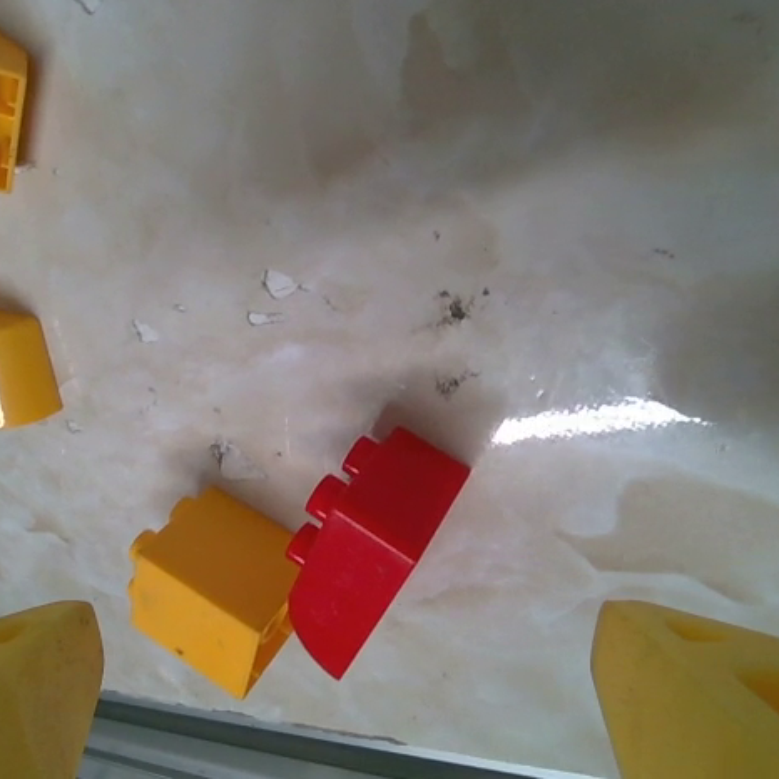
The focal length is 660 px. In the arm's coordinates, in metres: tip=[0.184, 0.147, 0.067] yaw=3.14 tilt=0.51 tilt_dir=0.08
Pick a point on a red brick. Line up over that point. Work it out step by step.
Red brick: at (373, 544)
Spot straight below the gripper: (482, 435)
Offset right in the image ≈ -0.010 m
Offset up in the image ≈ -0.010 m
Image right, in the arm's axes = (cos(yaw), sin(yaw)) = (cos(3.14), sin(3.14)) = (-1.000, 0.002)
Image up, in the arm's axes = (-sin(yaw), cos(yaw)) = (-0.002, -1.000)
Move = offset right · image right + offset up · image up = -0.010 · (-1.000, 0.002) + (-0.010) · (-0.002, -1.000) = (0.010, 0.010) m
Goal = tip + move = (0.184, 0.147) + (0.010, 0.010) = (0.194, 0.157) m
Length of the move = √(0.010² + 0.010²) = 0.014 m
Already lined up (within 0.02 m)? 0.014 < 0.02, so yes
